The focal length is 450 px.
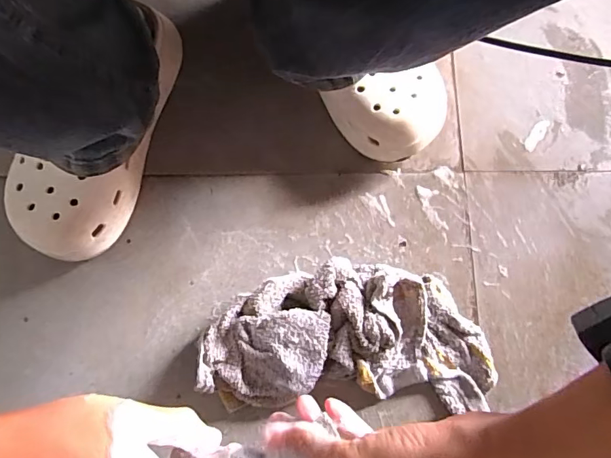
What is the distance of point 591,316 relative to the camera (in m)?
0.22

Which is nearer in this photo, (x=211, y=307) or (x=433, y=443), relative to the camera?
(x=433, y=443)

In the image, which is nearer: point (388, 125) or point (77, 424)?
point (77, 424)

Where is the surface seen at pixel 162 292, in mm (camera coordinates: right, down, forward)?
(-136, 60, 425)

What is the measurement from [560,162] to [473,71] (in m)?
0.13

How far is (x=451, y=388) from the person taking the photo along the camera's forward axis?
15.67 inches

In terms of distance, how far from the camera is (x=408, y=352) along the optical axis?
1.329 ft

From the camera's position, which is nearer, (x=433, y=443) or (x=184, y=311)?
(x=433, y=443)

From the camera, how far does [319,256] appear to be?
0.43 meters

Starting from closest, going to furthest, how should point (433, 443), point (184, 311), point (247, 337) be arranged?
point (433, 443)
point (247, 337)
point (184, 311)

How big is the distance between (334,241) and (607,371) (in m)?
0.29

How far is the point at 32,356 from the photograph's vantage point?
40.6 cm

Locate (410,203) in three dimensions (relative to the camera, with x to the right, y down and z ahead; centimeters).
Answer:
(10.5, -2.6, 44.8)

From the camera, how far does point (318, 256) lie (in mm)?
435

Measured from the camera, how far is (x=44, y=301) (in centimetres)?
42.2

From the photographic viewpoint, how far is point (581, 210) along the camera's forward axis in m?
0.44

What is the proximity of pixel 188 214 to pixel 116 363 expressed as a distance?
0.15 meters

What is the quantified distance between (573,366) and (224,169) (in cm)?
37.9

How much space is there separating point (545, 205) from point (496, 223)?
54mm

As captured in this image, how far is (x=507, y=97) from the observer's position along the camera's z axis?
469mm

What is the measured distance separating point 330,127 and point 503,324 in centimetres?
25.7

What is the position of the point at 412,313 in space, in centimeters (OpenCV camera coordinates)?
(9.7, 7.6, 40.3)

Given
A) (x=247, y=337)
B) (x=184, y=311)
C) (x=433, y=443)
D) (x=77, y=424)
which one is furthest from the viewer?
(x=184, y=311)
